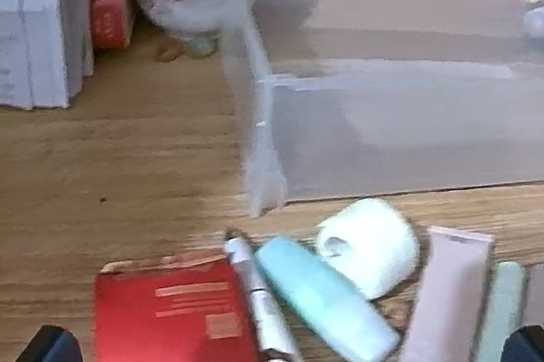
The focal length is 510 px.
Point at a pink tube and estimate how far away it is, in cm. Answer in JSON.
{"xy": [432, 355], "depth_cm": 18.4}
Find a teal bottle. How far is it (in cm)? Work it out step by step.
Position in the image: (325, 302)
Endpoints: (303, 321), (348, 277)
Size in pixels = √((348 - 303)² + (321 - 277)²) = 63 px
Actual size ≈ 2.6 cm
Distance from the camera = focal length · actual size / size in pixels = 510 · 2.6 / 63 = 21.0 cm
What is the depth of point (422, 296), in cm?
20.8
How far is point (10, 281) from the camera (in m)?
0.20
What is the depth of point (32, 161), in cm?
26.3
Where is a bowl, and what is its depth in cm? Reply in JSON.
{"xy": [193, 2], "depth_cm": 32.8}
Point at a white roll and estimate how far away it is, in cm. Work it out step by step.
Position in the image: (369, 244)
Endpoints: (337, 212), (405, 280)
Size in pixels = √((405 - 337)² + (280 - 212)²) = 96 px
Actual size ≈ 4.0 cm
Distance from the camera = focal length · actual size / size in pixels = 510 · 4.0 / 96 = 21.2 cm
